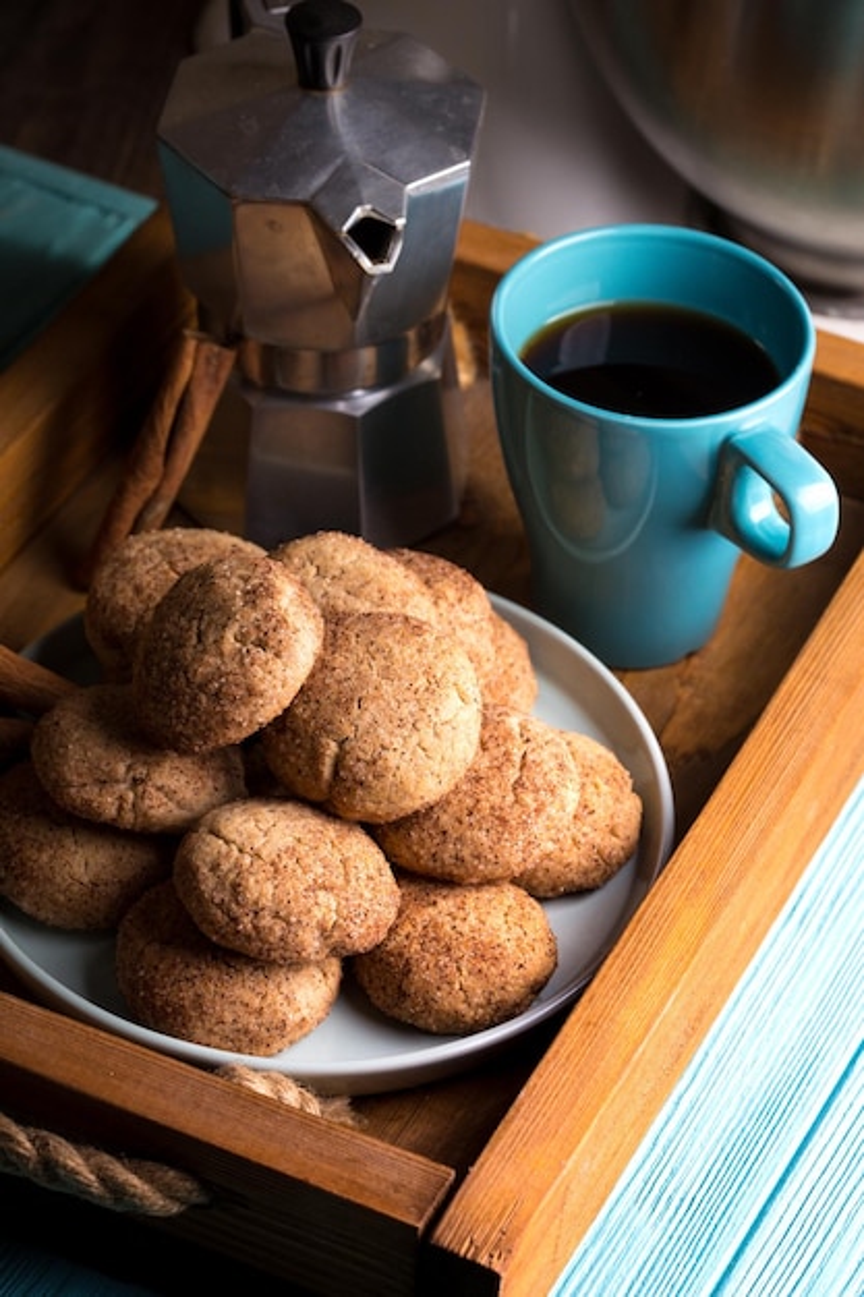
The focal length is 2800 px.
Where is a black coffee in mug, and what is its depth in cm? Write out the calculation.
Position in the image: (651, 361)
Opposite edges: (523, 349), (778, 371)
Apparent size = sqrt((778 - 523)^2 + (371 - 349)^2) = 256 px
True size: about 7.3 cm
Depth = focal length * true size / apparent size = 2800 * 7.3 / 256 = 79.8 cm
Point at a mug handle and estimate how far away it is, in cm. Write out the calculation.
Position in the image: (773, 500)
Opposite edges: (730, 438), (815, 558)
Apparent size = sqrt((815 - 730)^2 + (558 - 438)^2) = 147 px
True size: about 3.9 cm
Depth = focal length * true size / apparent size = 2800 * 3.9 / 147 = 74.3 cm
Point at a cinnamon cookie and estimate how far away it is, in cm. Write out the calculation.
Position in the image: (284, 881)
Opposite edges: (175, 860), (398, 904)
Apparent size = sqrt((398 - 175)^2 + (904 - 860)^2) = 227 px
True size: about 5.5 cm
Depth = focal length * true size / apparent size = 2800 * 5.5 / 227 = 67.8 cm
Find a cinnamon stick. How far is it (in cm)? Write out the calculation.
Position in the image: (164, 444)
Opposite edges: (85, 587), (214, 340)
Apparent size = sqrt((214 - 85)^2 + (587 - 340)^2) = 279 px
True size: about 8.0 cm
Depth = focal length * true size / apparent size = 2800 * 8.0 / 279 = 80.3 cm
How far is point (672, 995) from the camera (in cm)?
68.2
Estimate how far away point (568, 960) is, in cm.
71.2
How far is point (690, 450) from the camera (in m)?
0.745
